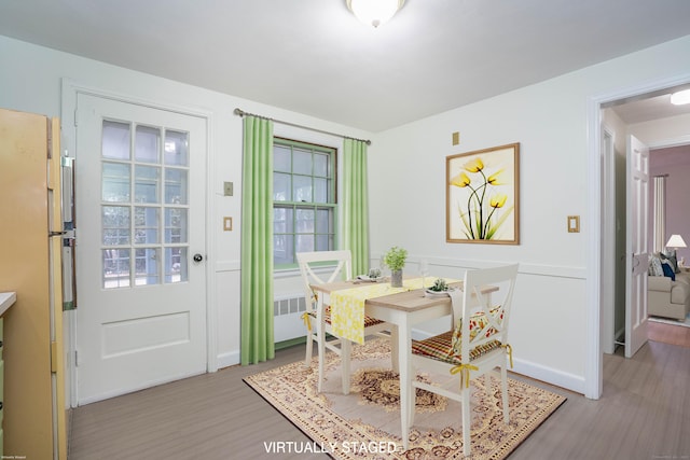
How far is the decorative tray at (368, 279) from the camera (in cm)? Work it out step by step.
Edges: (355, 278), (386, 279)
Real span ≈ 24.5 cm
Span in pixels = √((386 − 355)² + (279 − 278)²) = 31 px
Focal length ≈ 340 px
Depth = focal length × real span ÷ span in pixels = 340 × 24.5 ÷ 31 = 268.7 cm
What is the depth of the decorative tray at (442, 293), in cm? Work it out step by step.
Edges: (424, 289), (457, 290)
Real span ≈ 20.7 cm
Span in pixels = √((457 − 424)² + (290 − 289)²) = 33 px
Depth = focal length × real span ÷ span in pixels = 340 × 20.7 ÷ 33 = 213.3 cm
